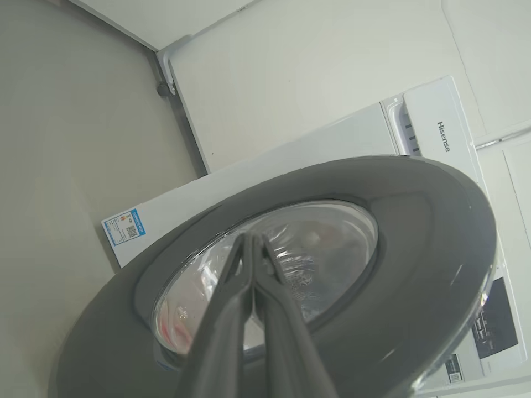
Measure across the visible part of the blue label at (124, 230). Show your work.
Physical size ≈ 6.4 cm
Opposite edges: (118, 214), (128, 240)
Apparent size = √((128 - 118)² + (240 - 214)²) = 28 px
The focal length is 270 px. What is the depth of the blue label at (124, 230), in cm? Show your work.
Distance = focal length · physical size / apparent size = 270 · 6.4 / 28 = 61.7 cm
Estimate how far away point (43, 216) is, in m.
0.511
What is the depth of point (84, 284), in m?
0.561
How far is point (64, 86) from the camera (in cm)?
60.6
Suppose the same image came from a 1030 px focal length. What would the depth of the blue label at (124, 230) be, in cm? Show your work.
Distance = focal length · physical size / apparent size = 1030 · 6.4 / 28 = 235.4 cm
